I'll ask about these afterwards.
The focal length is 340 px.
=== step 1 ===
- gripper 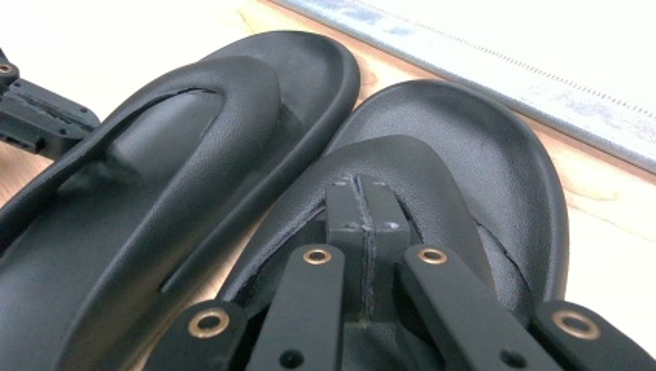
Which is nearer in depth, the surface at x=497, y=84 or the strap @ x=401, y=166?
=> The strap @ x=401, y=166
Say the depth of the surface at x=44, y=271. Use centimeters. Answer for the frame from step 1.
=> Around 15.6 centimetres
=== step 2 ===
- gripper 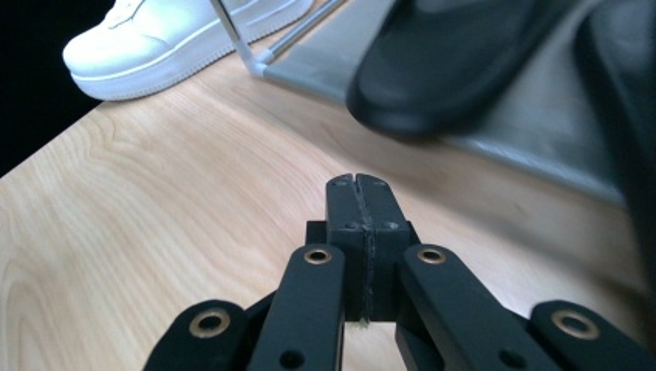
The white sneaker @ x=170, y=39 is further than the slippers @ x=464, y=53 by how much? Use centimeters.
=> Around 14.2 centimetres
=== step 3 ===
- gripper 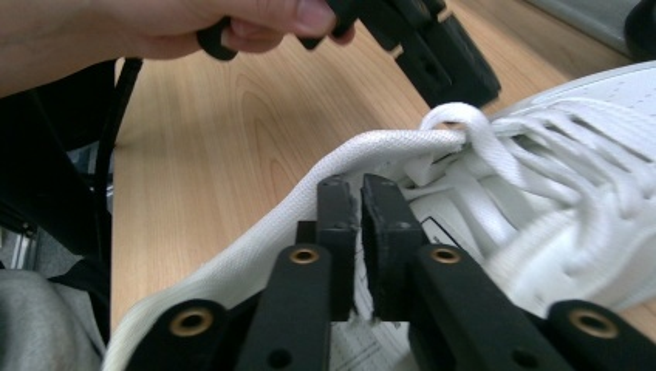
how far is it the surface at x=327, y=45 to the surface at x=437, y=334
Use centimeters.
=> Around 29.0 centimetres
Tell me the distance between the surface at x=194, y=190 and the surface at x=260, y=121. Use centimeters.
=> Around 7.5 centimetres
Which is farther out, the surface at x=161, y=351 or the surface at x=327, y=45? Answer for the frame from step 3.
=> The surface at x=327, y=45
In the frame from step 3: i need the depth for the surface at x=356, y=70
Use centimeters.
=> Around 27.9 centimetres
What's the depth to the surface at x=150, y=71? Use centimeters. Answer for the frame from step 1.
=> Around 25.0 centimetres
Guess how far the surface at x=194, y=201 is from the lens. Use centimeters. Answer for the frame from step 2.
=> Around 23.2 centimetres
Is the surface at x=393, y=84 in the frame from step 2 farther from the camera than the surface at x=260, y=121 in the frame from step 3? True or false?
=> False
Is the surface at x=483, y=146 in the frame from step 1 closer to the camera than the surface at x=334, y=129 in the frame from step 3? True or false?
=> True
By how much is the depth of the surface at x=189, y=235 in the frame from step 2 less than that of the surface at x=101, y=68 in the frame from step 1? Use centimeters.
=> 4.9 centimetres
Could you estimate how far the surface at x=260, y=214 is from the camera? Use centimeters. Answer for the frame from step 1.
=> Around 16.4 centimetres
